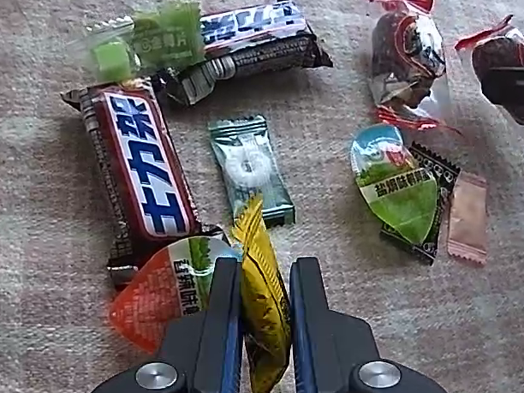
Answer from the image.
Prompt: The green packet at (x=397, y=185): how long, in cm?
Response: 5.0

Prompt: Which is the far one, the small yellow snack packet at (x=264, y=294) or the green packet at (x=397, y=185)?
Response: green packet

